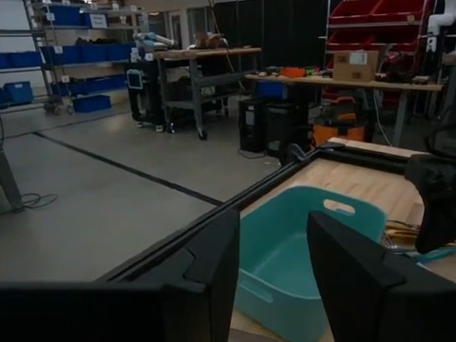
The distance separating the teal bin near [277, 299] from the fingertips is 8.6 in.
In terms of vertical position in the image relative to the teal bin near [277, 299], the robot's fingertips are further up.
